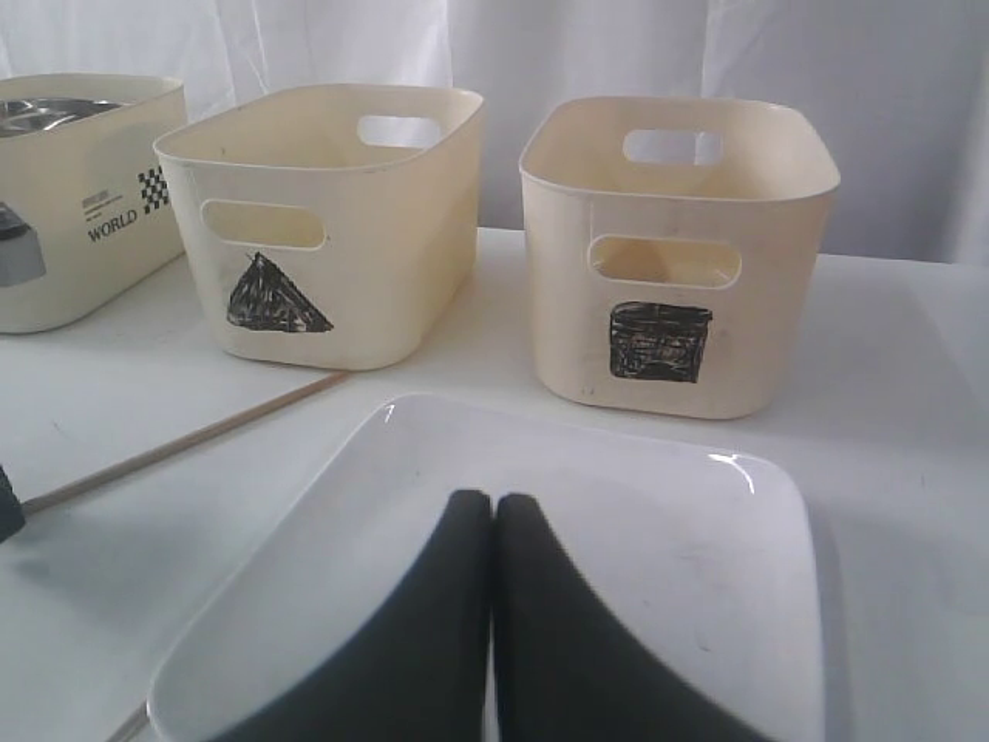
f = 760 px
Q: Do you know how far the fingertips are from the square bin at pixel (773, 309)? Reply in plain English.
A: The square bin at pixel (773, 309) sits 319 millimeters from the gripper's fingertips.
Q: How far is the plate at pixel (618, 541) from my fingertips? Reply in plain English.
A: The plate at pixel (618, 541) sits 259 millimeters from the gripper's fingertips.
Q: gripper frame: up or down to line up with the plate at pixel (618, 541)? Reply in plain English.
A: To aim directly at the plate at pixel (618, 541), the end effector must shift, in its own frame, down.
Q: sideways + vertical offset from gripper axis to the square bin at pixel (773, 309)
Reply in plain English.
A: In the end effector's frame, pointing the fingers straight at the square bin at pixel (773, 309) calls for a shift of 150 millimeters to the right and 52 millimeters down.
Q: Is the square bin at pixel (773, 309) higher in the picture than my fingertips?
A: Yes.
